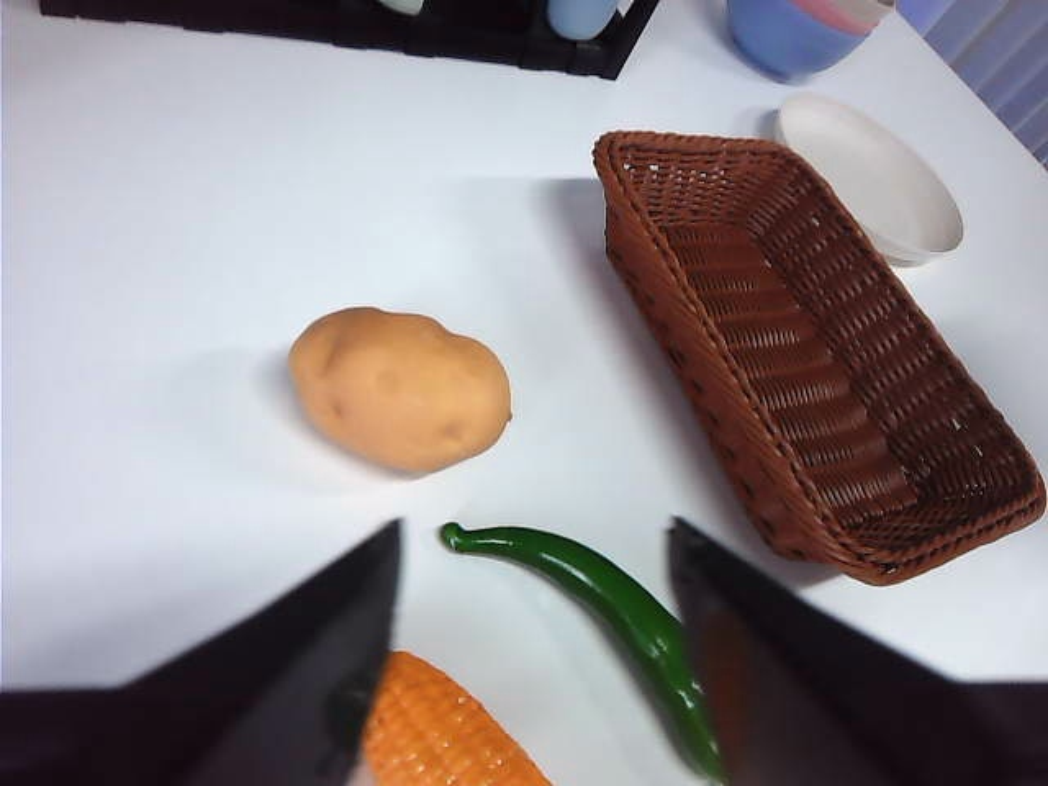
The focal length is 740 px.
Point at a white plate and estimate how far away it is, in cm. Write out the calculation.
Location: (867, 172)
Edge pixels: (793, 96), (946, 251)
Size in pixels = √((946 - 793)² + (251 - 96)²) = 218 px
Actual size ≈ 20.0 cm
Depth = focal length × actual size / size in pixels = 740 × 20.0 / 218 = 67.9 cm
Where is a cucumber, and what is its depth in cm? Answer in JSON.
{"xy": [606, 600], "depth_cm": 31.5}
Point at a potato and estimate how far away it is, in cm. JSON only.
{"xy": [402, 390], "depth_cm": 28.5}
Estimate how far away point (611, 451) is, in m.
0.399
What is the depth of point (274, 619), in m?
0.093
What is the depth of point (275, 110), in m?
0.440
